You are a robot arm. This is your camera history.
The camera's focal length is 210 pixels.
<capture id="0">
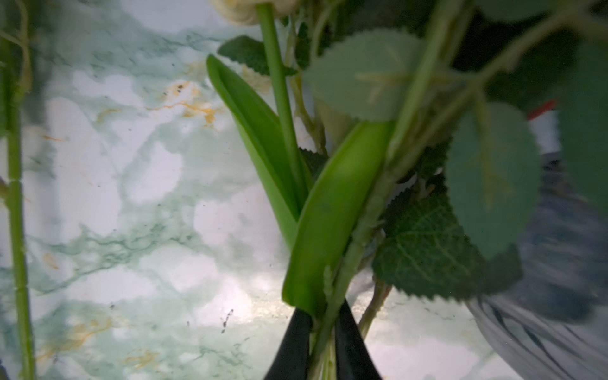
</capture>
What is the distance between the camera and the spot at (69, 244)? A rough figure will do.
That's 0.13 metres.
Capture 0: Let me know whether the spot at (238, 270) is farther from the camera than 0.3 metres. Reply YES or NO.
NO
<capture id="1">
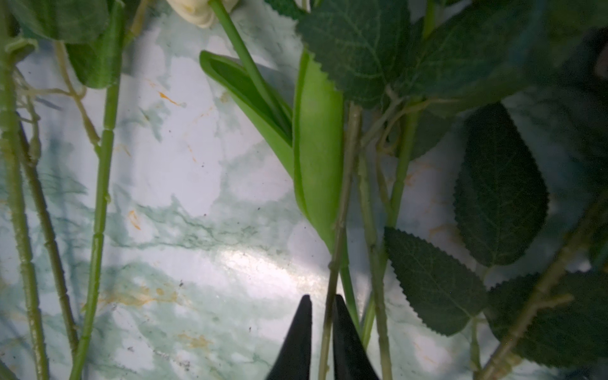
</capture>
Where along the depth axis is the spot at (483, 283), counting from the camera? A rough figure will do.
The depth is 0.10 metres.
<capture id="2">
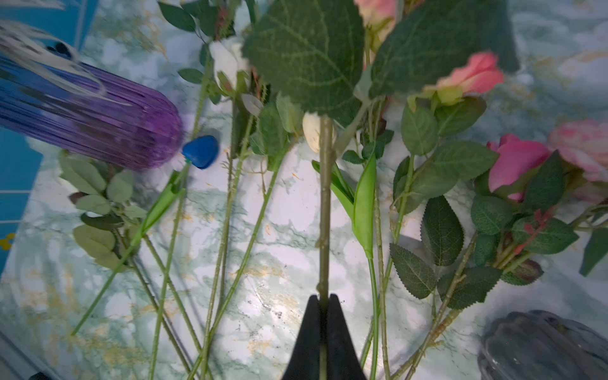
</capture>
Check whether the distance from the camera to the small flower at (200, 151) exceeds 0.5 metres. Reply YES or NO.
NO
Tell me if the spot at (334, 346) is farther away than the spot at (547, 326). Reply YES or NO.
NO
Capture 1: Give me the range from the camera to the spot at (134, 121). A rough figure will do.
0.12 metres.
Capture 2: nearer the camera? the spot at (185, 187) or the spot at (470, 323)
The spot at (470, 323).
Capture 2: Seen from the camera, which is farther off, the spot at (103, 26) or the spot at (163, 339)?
That's the spot at (103, 26).
